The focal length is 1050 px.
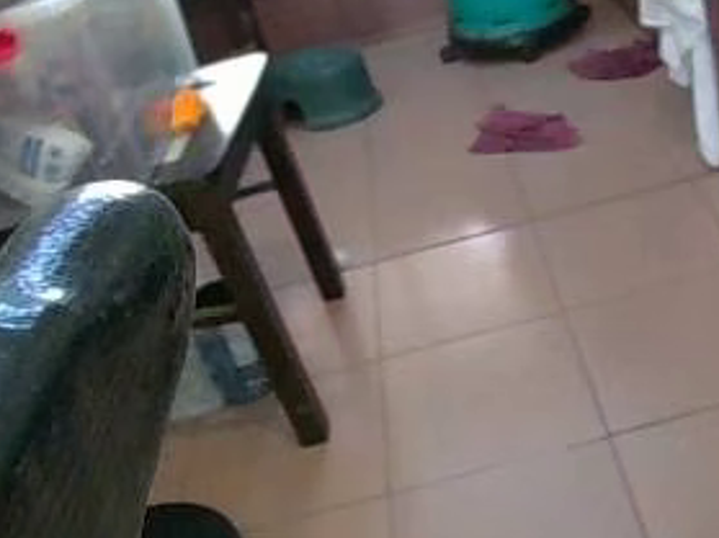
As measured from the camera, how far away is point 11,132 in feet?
3.883

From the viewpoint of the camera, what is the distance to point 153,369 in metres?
0.091

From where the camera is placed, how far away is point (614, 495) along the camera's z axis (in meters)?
1.215

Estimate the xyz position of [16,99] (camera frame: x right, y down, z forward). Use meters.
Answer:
(-0.364, -0.184, 1.159)

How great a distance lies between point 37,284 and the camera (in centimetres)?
8.1

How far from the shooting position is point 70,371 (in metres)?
0.074

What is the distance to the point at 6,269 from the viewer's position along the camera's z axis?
0.086 m

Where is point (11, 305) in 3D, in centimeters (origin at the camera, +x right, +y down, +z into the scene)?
(-2.5, 0.2, 7.9)

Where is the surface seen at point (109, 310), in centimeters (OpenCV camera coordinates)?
(-1.9, 0.3, 8.2)

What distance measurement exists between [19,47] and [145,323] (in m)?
1.097

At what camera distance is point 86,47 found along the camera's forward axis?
3.710 feet

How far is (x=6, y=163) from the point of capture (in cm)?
120.2

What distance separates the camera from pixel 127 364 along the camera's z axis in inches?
3.32
